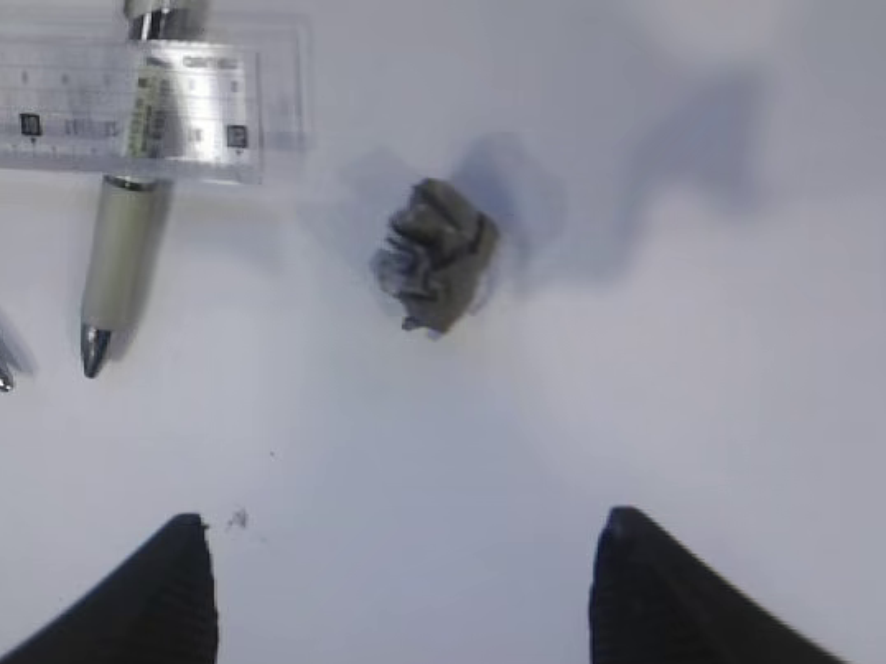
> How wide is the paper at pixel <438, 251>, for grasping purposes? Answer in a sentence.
To grasp the paper at pixel <438, 251>, the gripper must open about 0.024 metres.
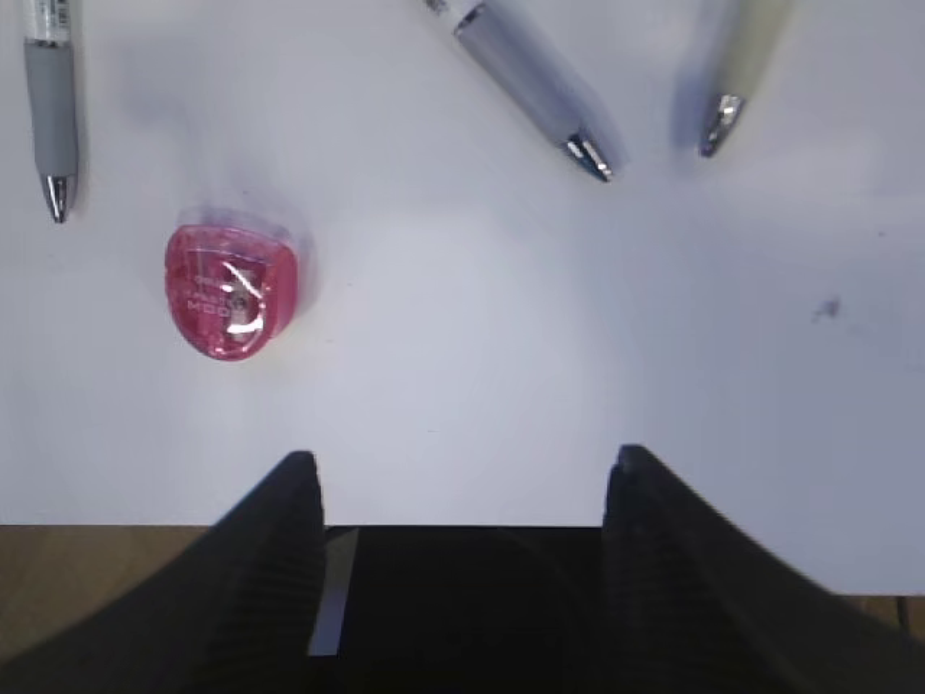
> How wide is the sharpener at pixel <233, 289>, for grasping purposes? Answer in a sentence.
To grasp the sharpener at pixel <233, 289>, the gripper must open about 0.039 metres.
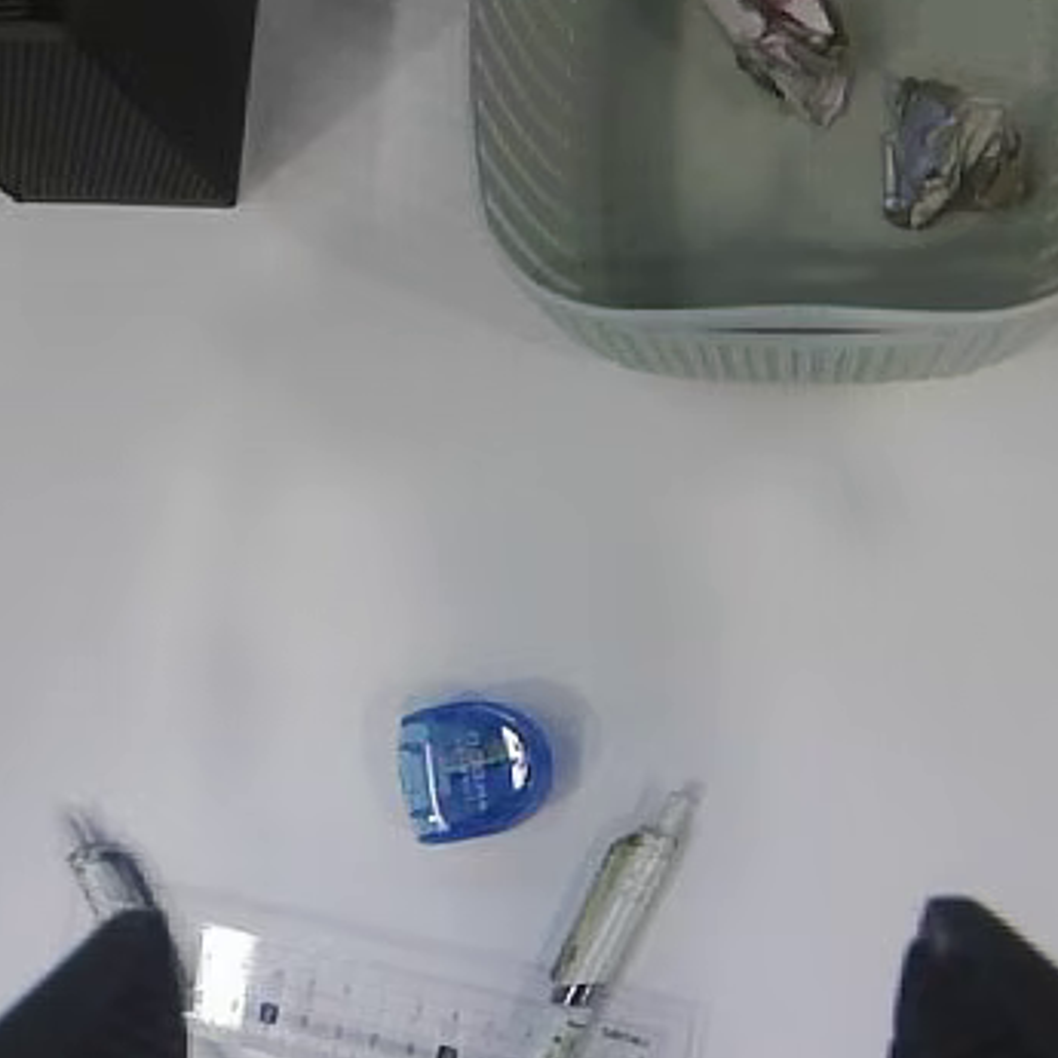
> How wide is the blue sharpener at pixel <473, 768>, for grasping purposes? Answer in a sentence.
To grasp the blue sharpener at pixel <473, 768>, the gripper must open about 0.043 metres.
